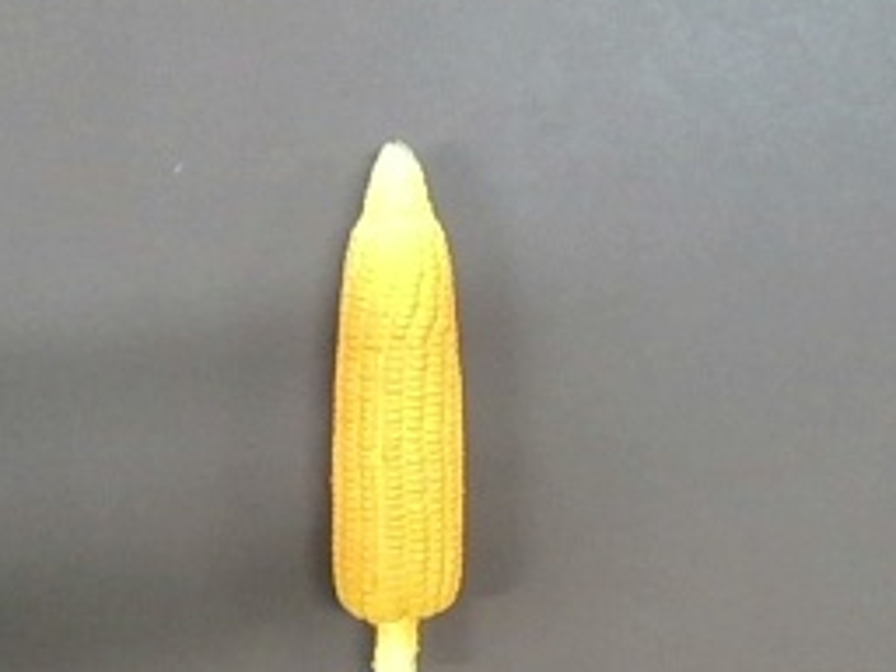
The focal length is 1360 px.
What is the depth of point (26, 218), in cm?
53.0
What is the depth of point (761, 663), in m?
0.56
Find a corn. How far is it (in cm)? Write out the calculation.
Pixel: (400, 414)
Edge pixels: (334, 414), (460, 414)
Size in the image = 460 - 334 = 126 px
Real size ≈ 4.7 cm
Depth = focal length · real size / size in the image = 1360 · 4.7 / 126 = 50.7 cm
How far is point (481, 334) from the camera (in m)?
0.54
